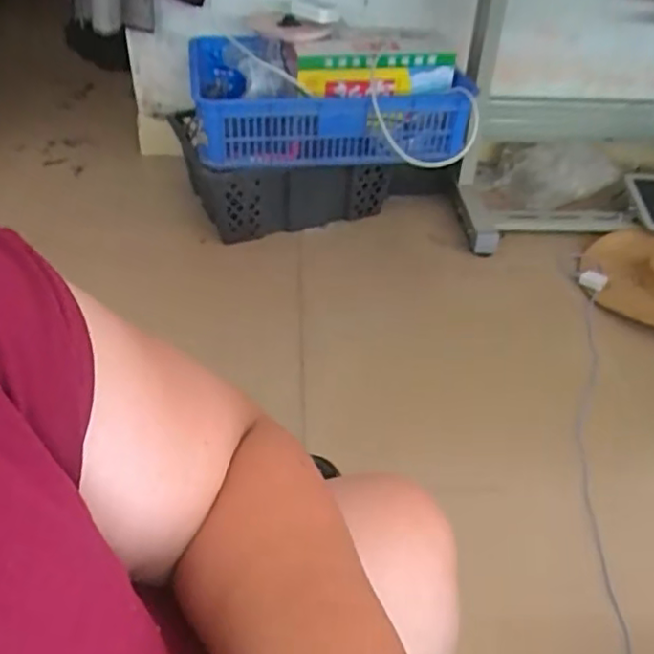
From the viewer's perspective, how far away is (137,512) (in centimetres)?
25.1

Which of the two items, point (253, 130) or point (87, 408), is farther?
point (253, 130)

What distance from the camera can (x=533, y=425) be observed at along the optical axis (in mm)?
1439

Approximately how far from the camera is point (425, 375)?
59.44 inches

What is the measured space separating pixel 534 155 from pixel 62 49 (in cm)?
147.5

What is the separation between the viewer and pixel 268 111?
1.210 m

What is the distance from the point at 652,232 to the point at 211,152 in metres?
1.058

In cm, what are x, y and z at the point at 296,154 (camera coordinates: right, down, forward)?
(-6.2, -35.7, 130.8)

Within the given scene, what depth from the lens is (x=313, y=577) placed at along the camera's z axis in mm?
255

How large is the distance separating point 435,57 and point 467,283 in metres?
0.507

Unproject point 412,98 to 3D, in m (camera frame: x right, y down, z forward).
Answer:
(0.178, -0.475, 1.320)

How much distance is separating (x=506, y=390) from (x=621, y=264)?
0.413m

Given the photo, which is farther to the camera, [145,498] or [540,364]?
[540,364]

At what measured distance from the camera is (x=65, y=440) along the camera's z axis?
220mm

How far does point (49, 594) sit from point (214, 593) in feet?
0.307

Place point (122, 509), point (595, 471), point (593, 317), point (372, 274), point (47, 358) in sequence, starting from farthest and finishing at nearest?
point (372, 274) → point (593, 317) → point (595, 471) → point (122, 509) → point (47, 358)

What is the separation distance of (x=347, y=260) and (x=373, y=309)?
133mm

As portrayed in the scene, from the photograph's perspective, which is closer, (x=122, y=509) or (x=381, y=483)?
(x=122, y=509)

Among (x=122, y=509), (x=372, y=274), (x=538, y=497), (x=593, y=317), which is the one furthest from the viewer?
(x=372, y=274)

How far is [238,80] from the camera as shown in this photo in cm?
142.9

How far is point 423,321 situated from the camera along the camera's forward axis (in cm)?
152.4

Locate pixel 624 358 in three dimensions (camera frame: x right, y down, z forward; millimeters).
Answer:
(604, 63, 1283)

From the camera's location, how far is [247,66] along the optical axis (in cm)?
138.7
